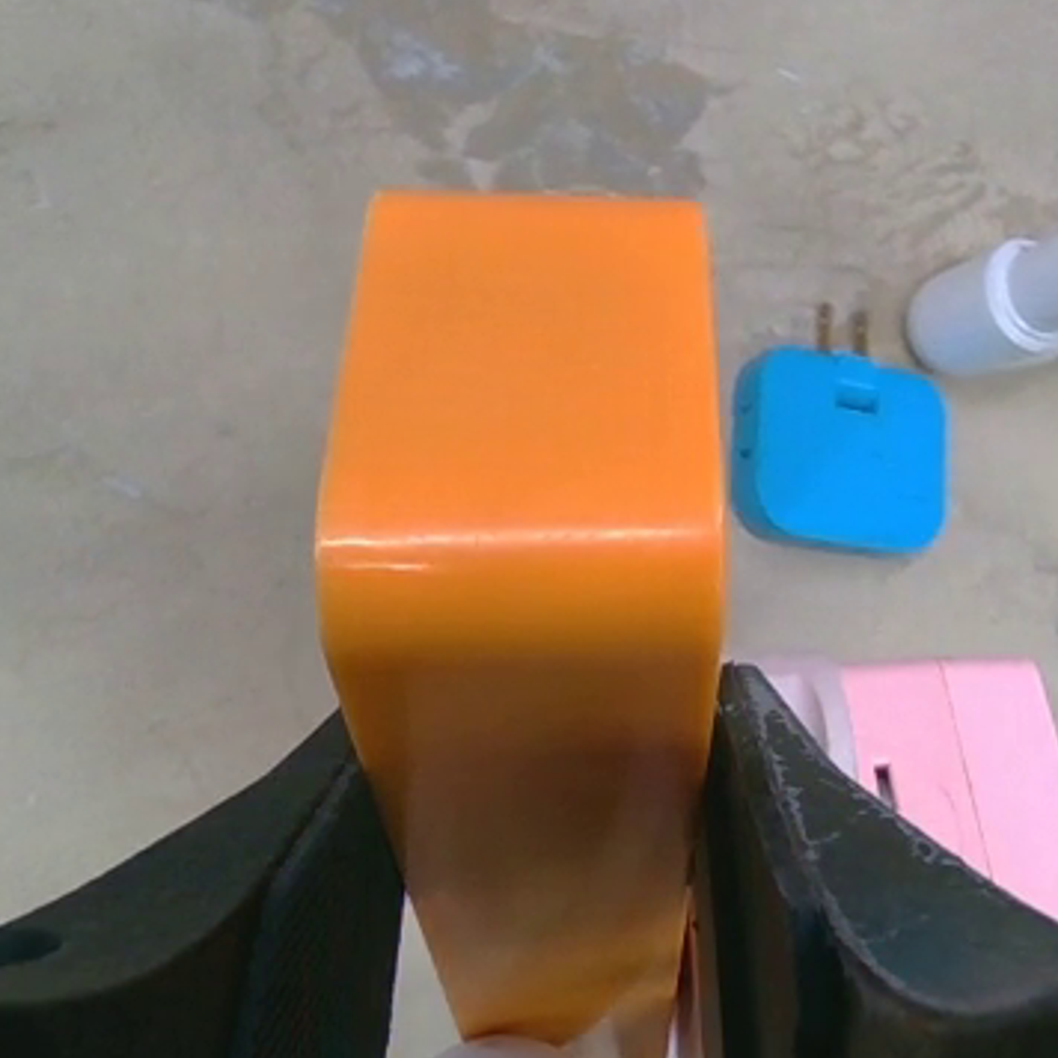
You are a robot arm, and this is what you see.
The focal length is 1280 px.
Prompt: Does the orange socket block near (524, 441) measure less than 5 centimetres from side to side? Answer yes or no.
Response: Yes.

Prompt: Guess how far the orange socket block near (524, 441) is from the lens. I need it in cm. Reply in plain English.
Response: Around 9.7 centimetres.

